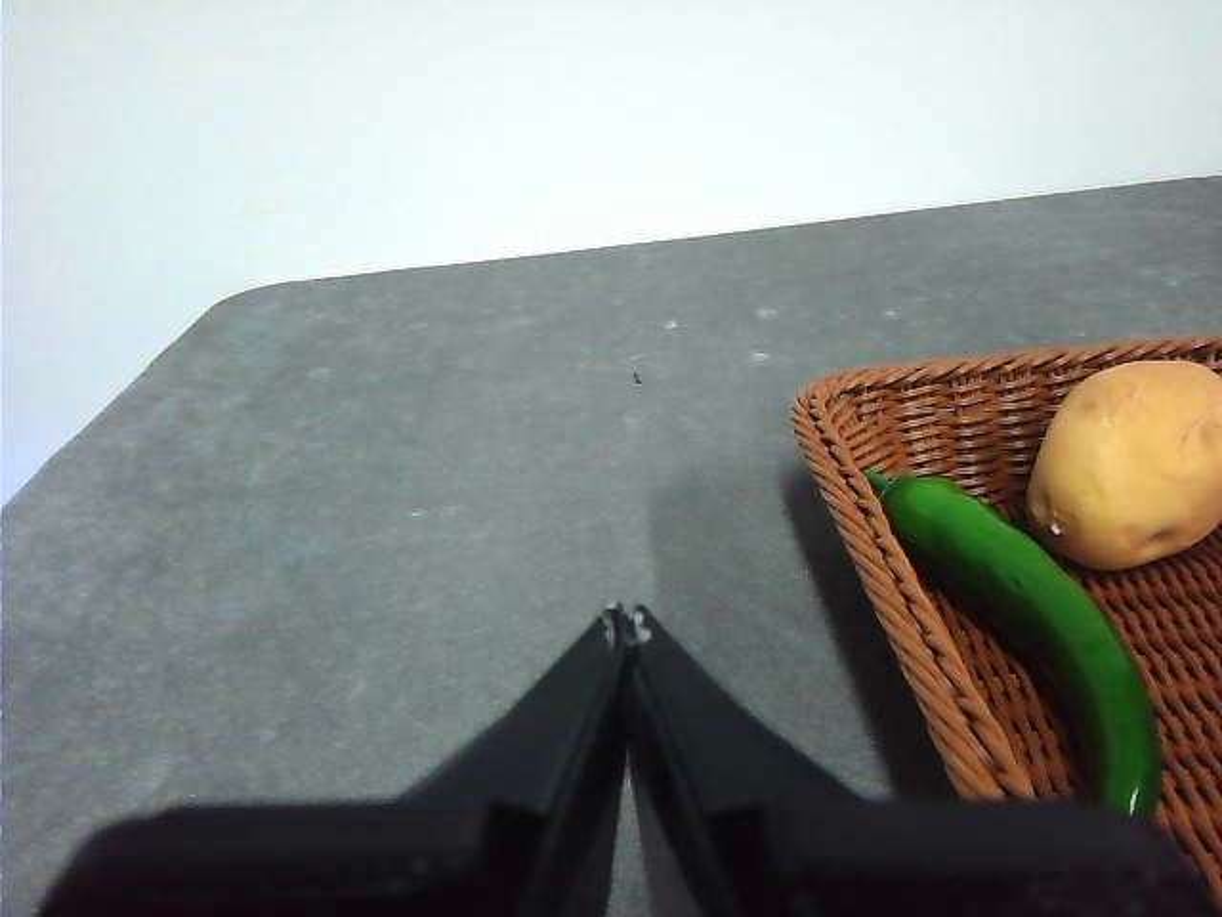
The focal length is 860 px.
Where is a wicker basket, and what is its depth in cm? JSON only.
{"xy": [965, 419], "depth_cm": 35.5}
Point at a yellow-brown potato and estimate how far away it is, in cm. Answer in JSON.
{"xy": [1127, 476], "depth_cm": 27.9}
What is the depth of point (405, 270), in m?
0.76
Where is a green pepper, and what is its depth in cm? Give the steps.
Position in the image: (990, 564)
Edges: (924, 475), (1158, 782)
Size in pixels = √((1158 - 924)² + (782 - 475)²) = 386 px
Actual size ≈ 12.4 cm
Distance from the camera = focal length × actual size / size in pixels = 860 × 12.4 / 386 = 27.6 cm
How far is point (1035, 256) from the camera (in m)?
0.63
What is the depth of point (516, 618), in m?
0.34
